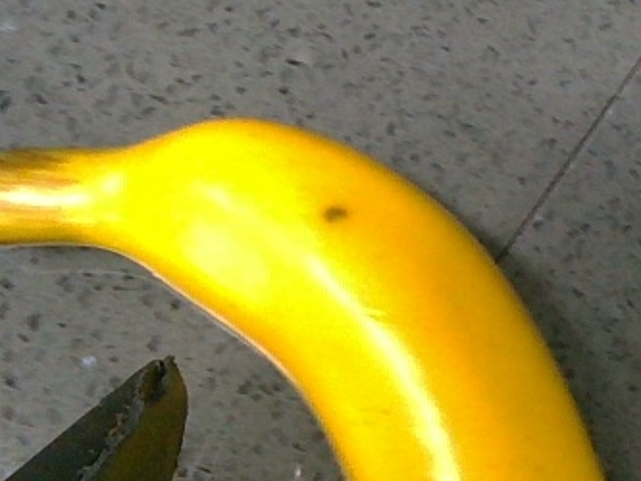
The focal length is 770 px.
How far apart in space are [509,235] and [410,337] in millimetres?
52

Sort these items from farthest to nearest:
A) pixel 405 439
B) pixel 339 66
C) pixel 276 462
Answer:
pixel 339 66 → pixel 276 462 → pixel 405 439

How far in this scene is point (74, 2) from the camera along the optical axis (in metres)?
0.168

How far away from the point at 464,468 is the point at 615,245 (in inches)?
2.76

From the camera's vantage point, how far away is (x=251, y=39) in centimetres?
16.5

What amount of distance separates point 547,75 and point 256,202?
0.078 metres

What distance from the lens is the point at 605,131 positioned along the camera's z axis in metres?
0.159

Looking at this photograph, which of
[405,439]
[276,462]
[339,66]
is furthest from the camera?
[339,66]

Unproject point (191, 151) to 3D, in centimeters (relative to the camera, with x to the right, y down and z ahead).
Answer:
(-2.1, -1.5, 12.9)

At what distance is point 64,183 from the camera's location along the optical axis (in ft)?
0.448

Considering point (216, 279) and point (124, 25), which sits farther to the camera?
point (124, 25)

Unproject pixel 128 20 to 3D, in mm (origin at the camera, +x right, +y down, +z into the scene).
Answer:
(-41, -47, 167)

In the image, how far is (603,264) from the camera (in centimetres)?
15.2

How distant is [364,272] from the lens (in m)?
0.114

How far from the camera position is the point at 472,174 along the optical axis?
15.7 cm

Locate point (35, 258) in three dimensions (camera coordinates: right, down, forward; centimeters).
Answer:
(-5.4, 0.3, 15.4)

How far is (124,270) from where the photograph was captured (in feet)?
0.501

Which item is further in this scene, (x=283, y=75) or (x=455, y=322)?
(x=283, y=75)

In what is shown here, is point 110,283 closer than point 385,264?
No

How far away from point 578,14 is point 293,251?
9.5cm

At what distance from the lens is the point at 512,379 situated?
10.9cm

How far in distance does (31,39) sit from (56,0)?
10mm
